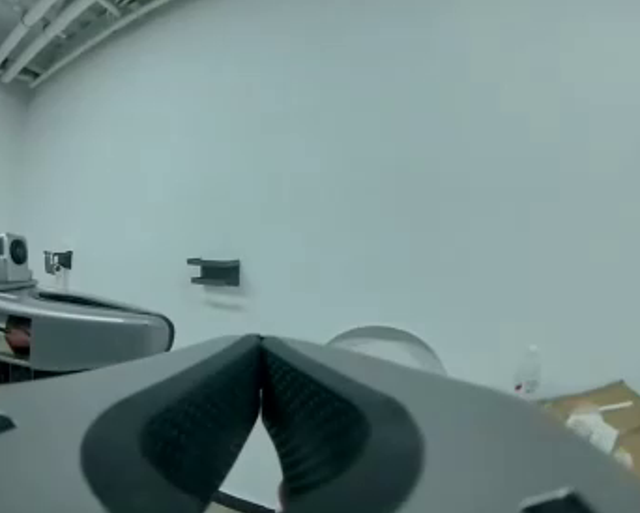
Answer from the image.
How much distance separates the camera from pixel (x=472, y=257)? Answer: 81.0 centimetres
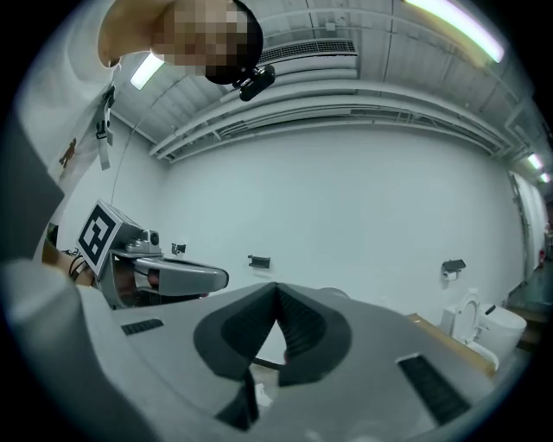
How much distance separates the camera from pixel (x=390, y=215)? Answer: 88.4 centimetres
